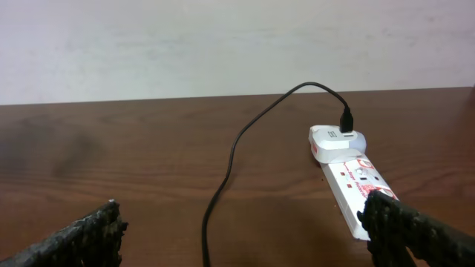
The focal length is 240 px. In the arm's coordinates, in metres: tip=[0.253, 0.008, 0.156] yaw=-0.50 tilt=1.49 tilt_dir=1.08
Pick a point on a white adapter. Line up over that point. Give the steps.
White adapter: at (352, 174)
Where the gripper would land: below the picture
Offset right in the picture ≈ 0.146 m
Offset up in the picture ≈ 0.183 m
Picture right, in the arm's axes = (cos(yaw), sin(yaw)) = (cos(-0.50), sin(-0.50)) = (0.878, -0.479)
Picture up, in the arm's axes = (-sin(yaw), cos(yaw)) = (0.479, 0.878)
Move = offset right × picture right + offset up × picture up = 0.146 × (0.878, -0.479) + 0.183 × (0.479, 0.878) = (0.216, 0.091) m
New position = tip + move = (0.253, 0.008) + (0.216, 0.091) = (0.469, 0.099) m
Length of the move = √(0.216² + 0.091²) = 0.234 m
Lined up before the move (within 0.02 m)? 0.234 ≥ 0.02, so no
